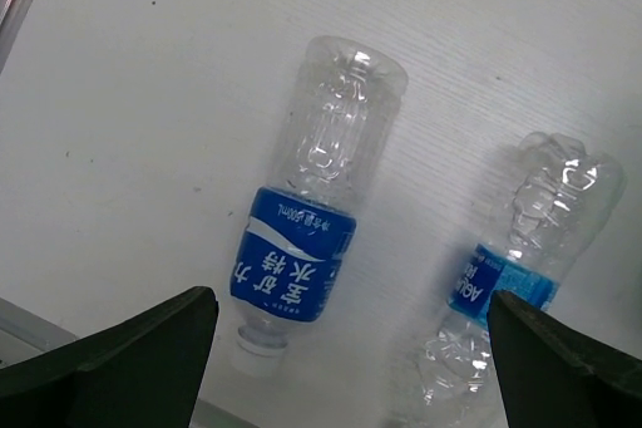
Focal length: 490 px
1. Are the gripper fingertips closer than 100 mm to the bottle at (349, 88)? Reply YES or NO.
NO
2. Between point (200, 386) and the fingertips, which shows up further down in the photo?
point (200, 386)
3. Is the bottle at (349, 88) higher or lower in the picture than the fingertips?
higher
